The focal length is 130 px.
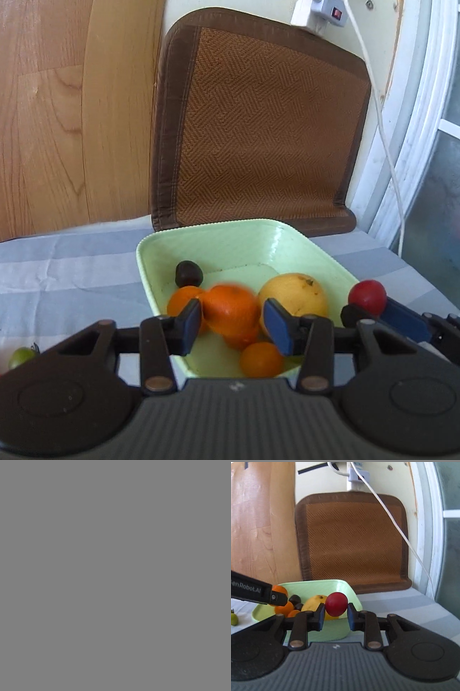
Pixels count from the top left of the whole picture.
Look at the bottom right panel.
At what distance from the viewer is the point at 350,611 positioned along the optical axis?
0.369 ft

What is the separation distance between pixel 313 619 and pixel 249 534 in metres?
0.45

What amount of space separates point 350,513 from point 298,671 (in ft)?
1.32

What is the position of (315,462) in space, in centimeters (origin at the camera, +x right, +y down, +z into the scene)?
(-9.4, -39.7, 31.9)

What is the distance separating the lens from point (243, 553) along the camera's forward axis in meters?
0.37

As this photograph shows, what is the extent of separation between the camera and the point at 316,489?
13.84 inches

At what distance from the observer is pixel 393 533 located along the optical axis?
41.6cm

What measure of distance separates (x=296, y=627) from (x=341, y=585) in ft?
0.77

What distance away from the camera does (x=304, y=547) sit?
0.39 meters

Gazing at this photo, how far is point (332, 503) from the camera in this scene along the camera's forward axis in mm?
349

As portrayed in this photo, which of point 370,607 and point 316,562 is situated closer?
point 370,607

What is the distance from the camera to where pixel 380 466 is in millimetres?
348

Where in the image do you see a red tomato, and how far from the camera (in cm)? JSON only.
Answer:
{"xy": [336, 606], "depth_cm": 13.3}

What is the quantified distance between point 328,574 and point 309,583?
0.12 meters

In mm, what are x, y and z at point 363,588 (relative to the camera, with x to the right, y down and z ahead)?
(54, 37, 398)

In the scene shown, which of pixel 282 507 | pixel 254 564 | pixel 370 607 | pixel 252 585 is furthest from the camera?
pixel 254 564

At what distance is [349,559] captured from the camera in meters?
0.42

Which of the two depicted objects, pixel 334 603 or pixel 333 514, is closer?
pixel 334 603
